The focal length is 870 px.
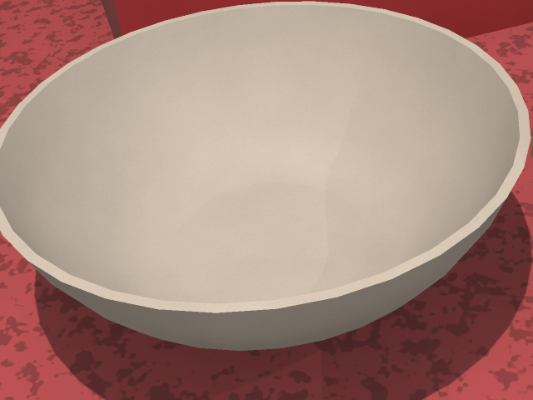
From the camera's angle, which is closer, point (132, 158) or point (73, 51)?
point (132, 158)

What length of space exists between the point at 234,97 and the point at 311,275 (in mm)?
88

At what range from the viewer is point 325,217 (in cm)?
30.8

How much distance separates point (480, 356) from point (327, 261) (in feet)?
0.197

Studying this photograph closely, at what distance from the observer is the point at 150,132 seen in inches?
12.92

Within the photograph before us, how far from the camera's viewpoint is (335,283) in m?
0.281

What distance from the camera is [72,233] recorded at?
0.284 meters

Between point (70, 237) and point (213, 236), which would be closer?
point (70, 237)

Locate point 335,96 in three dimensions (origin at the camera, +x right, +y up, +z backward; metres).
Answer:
(0.026, 0.040, -0.332)

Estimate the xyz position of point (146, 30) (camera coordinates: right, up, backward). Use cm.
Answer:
(-4.5, 6.4, -32.6)

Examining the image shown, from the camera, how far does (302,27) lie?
332 millimetres

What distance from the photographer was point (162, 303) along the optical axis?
0.688ft

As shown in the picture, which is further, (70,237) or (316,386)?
(70,237)

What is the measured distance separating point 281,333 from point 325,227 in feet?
0.297

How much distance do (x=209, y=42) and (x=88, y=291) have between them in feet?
0.483

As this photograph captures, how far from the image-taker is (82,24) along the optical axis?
0.461 metres

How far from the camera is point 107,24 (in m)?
0.458
